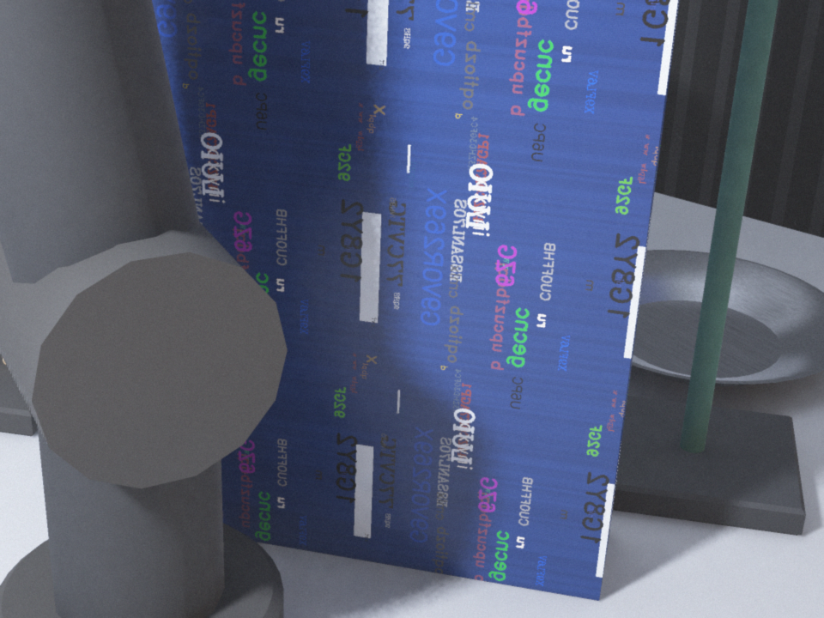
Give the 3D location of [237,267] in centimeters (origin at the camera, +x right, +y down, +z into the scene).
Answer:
(-5.5, -1.3, 42.2)

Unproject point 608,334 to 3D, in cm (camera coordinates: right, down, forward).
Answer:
(7.6, 1.0, 51.7)

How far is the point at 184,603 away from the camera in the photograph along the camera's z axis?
48.7 cm

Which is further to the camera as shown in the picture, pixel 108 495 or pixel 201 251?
pixel 108 495

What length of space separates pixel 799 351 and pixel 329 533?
0.323 metres

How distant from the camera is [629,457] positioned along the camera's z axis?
648 mm

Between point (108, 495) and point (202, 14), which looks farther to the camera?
point (202, 14)

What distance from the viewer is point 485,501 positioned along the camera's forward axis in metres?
0.563

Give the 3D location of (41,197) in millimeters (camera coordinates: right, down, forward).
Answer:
(-111, -33, 403)

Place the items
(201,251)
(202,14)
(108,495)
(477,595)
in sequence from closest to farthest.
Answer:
(201,251)
(108,495)
(202,14)
(477,595)

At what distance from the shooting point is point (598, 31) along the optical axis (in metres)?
0.467

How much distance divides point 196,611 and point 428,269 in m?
0.156

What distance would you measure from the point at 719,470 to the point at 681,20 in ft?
1.986

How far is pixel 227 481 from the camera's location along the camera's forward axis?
1.929ft

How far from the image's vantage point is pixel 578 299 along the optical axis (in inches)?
20.19

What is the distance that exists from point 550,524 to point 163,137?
245 mm

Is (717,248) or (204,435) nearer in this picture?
(204,435)

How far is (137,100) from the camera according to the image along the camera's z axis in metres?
0.402

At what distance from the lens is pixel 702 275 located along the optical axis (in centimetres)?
84.3

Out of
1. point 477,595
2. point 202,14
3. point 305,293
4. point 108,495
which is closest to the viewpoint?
point 108,495

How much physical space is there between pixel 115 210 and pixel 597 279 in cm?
19.0

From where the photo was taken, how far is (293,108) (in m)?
0.505

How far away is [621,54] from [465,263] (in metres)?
0.101
